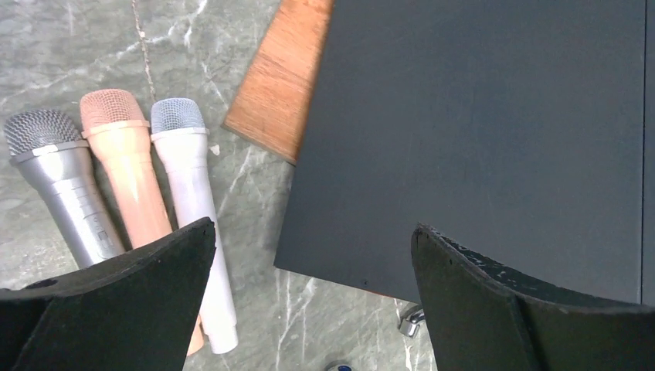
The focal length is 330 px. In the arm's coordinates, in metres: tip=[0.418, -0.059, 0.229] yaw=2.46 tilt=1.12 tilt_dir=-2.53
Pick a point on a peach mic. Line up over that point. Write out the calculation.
Peach mic: at (114, 124)
Spot straight below the gripper: (217, 234)
Gap right in the image ~ -0.093 m
Gap up in the image ~ 0.081 m
Image right, in the arm's axes = (cos(yaw), sin(yaw)) = (cos(2.46), sin(2.46)) = (-0.777, 0.630)
Image up, in the arm's axes = (-sin(yaw), cos(yaw)) = (-0.630, -0.777)
Move = gap right * image right + gap up * image up = -0.093 * (-0.777, 0.630) + 0.081 * (-0.630, -0.777) = (0.021, -0.122) m
New position = tip + move = (0.418, -0.059) + (0.021, -0.122) = (0.439, -0.181) m
Distance to move = sqrt(0.021**2 + (-0.122)**2) = 0.124 m
Lined up to begin with (within 0.02 m)? 0.124 >= 0.02, so no
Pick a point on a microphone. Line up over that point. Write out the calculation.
Microphone: at (181, 133)
Spot straight below the gripper: (217, 234)
Gap right in the image ~ -0.045 m
Gap up in the image ~ 0.082 m
Image right, in the arm's axes = (cos(yaw), sin(yaw)) = (cos(2.46), sin(2.46)) = (-0.777, 0.630)
Image up, in the arm's axes = (-sin(yaw), cos(yaw)) = (-0.630, -0.777)
Move = gap right * image right + gap up * image up = -0.045 * (-0.777, 0.630) + 0.082 * (-0.630, -0.777) = (-0.017, -0.092) m
New position = tip + move = (0.418, -0.059) + (-0.017, -0.092) = (0.401, -0.151) m
Distance to move = sqrt((-0.017)**2 + (-0.092)**2) = 0.094 m
Lined up to begin with (within 0.02 m)? 0.094 >= 0.02, so no
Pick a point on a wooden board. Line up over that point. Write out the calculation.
Wooden board: at (266, 115)
Spot straight below the gripper: (217, 234)
Gap right in the image ~ 0.041 m
Gap up in the image ~ 0.126 m
Image right, in the arm's axes = (cos(yaw), sin(yaw)) = (cos(2.46), sin(2.46)) = (-0.777, 0.630)
Image up, in the arm's axes = (-sin(yaw), cos(yaw)) = (-0.630, -0.777)
Move = gap right * image right + gap up * image up = 0.041 * (-0.777, 0.630) + 0.126 * (-0.630, -0.777) = (-0.111, -0.072) m
New position = tip + move = (0.418, -0.059) + (-0.111, -0.072) = (0.307, -0.131) m
Distance to move = sqrt((-0.111)**2 + (-0.072)**2) = 0.132 m
Lined up to begin with (within 0.02 m)? 0.132 >= 0.02, so no
